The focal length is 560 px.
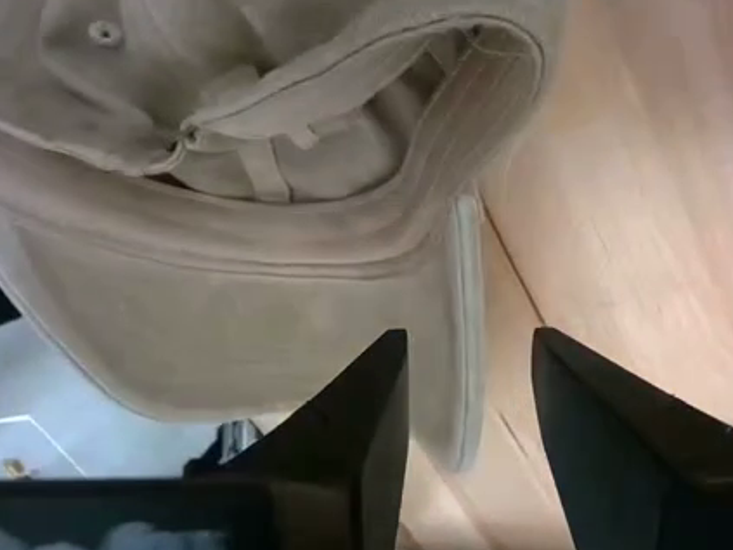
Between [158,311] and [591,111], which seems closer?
[591,111]

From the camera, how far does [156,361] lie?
0.644 ft

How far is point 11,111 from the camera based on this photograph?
0.145 metres

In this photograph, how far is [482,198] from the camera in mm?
155

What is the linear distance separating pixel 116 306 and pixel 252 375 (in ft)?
0.155

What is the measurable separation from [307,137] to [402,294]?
0.053 meters

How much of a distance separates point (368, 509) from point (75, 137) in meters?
0.124

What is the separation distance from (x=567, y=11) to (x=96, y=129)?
0.384 feet

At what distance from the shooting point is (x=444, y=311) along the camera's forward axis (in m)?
0.162

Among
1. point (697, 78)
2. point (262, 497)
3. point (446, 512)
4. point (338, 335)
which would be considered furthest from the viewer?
point (446, 512)

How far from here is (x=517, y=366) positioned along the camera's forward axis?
185 millimetres

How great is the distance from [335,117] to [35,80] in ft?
0.243

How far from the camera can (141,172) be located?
15.2 centimetres

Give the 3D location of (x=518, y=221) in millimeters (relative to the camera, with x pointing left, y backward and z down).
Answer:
(-43, -155, -15)

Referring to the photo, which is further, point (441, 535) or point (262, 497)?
point (441, 535)

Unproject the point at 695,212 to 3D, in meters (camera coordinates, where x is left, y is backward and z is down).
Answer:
(-0.080, -0.128, -0.015)

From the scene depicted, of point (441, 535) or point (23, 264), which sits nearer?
point (23, 264)

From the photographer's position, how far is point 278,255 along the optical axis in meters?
0.167

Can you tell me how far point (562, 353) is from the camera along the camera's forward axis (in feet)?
0.294

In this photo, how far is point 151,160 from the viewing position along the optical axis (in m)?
0.150

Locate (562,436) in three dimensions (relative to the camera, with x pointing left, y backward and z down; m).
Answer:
(-0.031, -0.086, 0.025)

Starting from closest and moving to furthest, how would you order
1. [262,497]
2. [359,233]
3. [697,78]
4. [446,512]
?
[262,497]
[697,78]
[359,233]
[446,512]

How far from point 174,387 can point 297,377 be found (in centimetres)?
4.3
